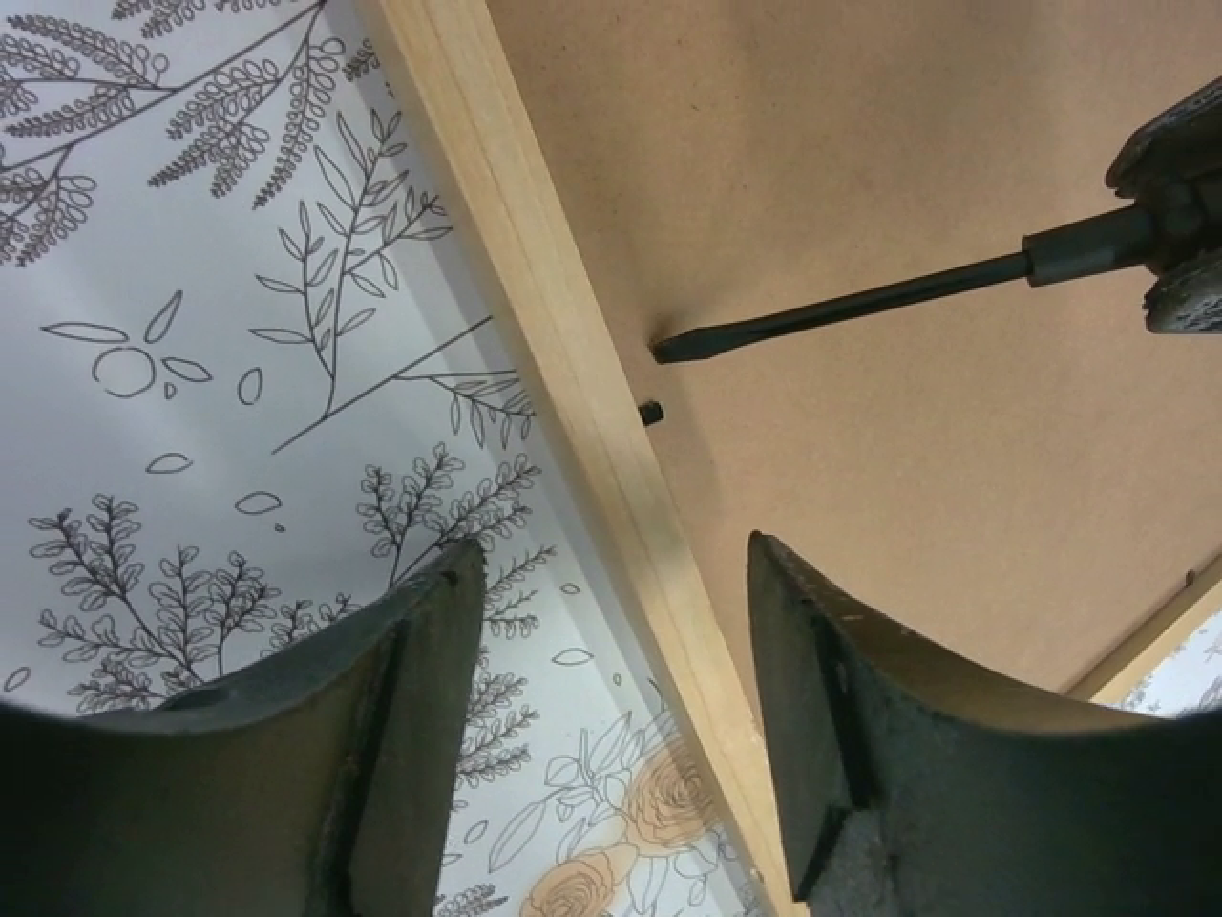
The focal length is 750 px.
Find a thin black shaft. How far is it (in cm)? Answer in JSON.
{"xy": [701, 342], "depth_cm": 14.5}
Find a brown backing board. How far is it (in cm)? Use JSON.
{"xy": [990, 459], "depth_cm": 21.1}
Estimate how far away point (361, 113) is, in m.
0.120
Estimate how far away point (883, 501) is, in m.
0.195
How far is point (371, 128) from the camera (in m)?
0.122
